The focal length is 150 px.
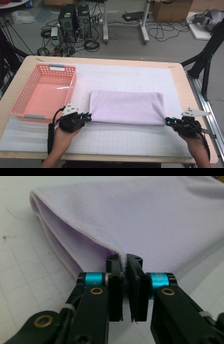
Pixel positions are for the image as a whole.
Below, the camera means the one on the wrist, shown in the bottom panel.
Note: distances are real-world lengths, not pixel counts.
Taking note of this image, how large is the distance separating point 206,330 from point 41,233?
6.91 inches

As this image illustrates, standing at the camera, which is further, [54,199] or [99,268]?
[54,199]

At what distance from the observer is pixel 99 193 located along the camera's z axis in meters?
0.21

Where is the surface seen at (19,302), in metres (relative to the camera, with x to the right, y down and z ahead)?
(-0.077, 0.035, 0.122)

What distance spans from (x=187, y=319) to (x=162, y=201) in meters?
0.24

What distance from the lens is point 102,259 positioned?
0.410 ft

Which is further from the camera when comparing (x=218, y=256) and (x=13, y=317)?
(x=218, y=256)

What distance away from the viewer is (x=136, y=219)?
212 millimetres

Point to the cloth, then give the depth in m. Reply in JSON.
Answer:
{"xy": [155, 218], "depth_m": 0.224}

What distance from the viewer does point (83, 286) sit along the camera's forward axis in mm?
80

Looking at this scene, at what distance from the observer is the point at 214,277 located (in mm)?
193

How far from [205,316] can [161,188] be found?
0.27 metres

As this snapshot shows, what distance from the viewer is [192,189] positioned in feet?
0.98

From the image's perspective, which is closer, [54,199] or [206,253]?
[54,199]

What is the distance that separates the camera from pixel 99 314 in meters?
0.06

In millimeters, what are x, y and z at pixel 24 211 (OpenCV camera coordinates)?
(-113, -63, 190)

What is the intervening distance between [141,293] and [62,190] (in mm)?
158

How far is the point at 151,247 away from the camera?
0.18 meters
